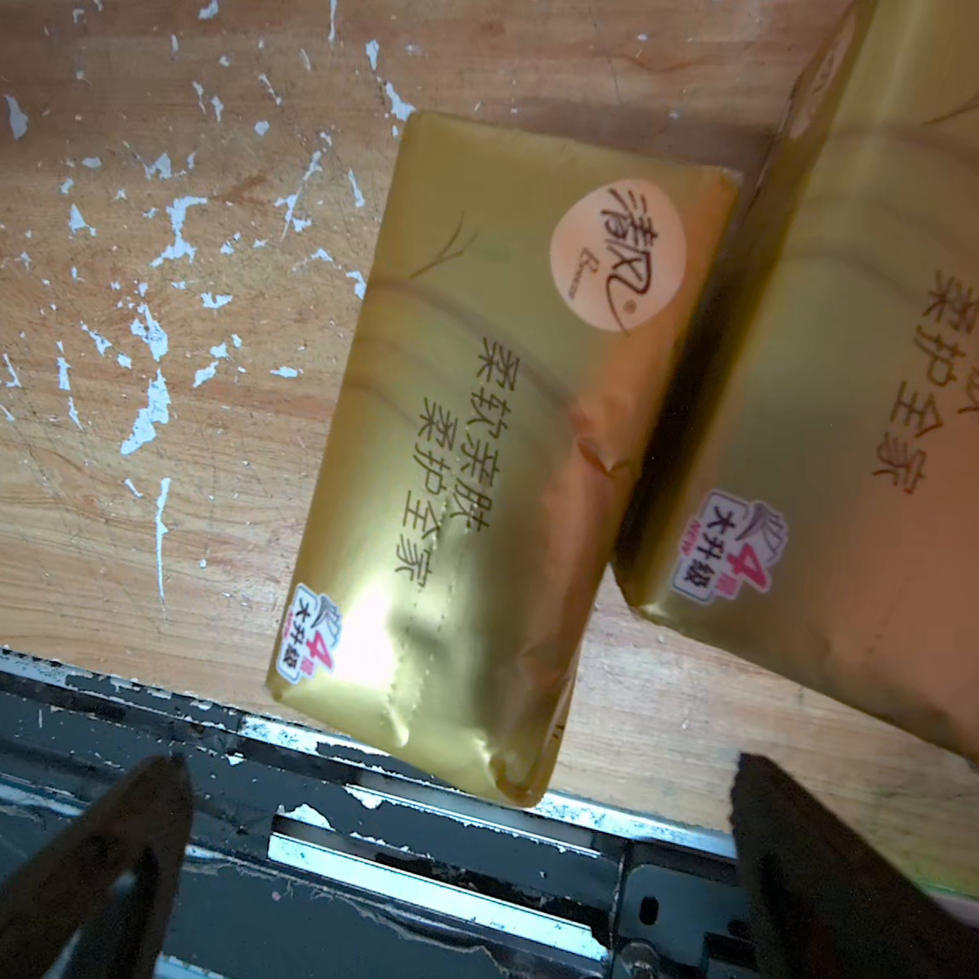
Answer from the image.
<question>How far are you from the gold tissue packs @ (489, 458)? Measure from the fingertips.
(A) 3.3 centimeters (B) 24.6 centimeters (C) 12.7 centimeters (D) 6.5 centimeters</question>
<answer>(D) 6.5 centimeters</answer>
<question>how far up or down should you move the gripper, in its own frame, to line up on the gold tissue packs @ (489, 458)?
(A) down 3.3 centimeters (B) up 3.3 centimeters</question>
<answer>(B) up 3.3 centimeters</answer>
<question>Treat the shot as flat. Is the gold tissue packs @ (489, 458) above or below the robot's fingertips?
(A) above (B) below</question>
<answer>(A) above</answer>
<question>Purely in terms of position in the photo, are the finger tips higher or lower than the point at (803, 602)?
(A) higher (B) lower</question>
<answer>(B) lower</answer>
